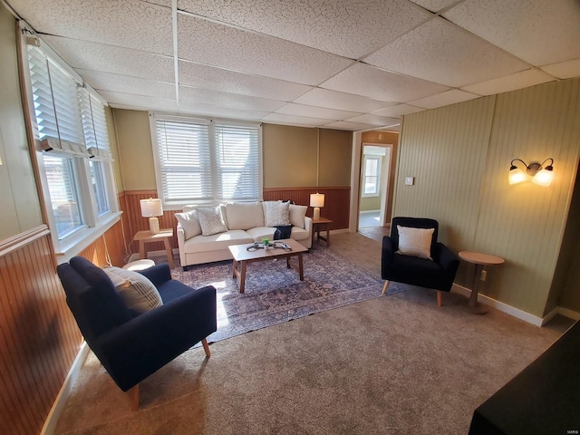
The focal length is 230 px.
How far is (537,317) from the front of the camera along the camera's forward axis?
7.47 ft

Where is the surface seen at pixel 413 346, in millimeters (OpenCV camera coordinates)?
(1033, 1078, 1952)

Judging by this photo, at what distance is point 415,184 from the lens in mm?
3377

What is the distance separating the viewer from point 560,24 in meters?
1.27

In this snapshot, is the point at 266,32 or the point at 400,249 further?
the point at 400,249

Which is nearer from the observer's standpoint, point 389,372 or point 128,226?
point 389,372

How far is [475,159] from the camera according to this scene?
264 cm

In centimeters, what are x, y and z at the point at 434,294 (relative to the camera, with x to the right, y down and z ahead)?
(171, 91, 277)

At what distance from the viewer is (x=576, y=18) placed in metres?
1.22

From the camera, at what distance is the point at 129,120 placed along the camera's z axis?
355 centimetres

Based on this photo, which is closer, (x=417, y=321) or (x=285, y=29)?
(x=285, y=29)

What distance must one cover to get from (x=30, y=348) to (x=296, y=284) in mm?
2277

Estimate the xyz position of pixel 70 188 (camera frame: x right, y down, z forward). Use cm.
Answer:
(-202, -26, 215)

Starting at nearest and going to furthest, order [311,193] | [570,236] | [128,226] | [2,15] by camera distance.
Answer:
[2,15]
[570,236]
[128,226]
[311,193]

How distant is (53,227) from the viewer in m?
1.59

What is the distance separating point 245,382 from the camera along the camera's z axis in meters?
1.61

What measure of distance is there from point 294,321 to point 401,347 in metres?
0.93

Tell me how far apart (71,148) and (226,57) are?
145cm

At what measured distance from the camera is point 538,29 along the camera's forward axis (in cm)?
133

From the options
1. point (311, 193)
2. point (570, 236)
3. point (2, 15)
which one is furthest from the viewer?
point (311, 193)

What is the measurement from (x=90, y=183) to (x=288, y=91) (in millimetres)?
2237

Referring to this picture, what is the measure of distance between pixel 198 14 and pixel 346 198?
4596mm

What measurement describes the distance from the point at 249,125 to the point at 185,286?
3216mm
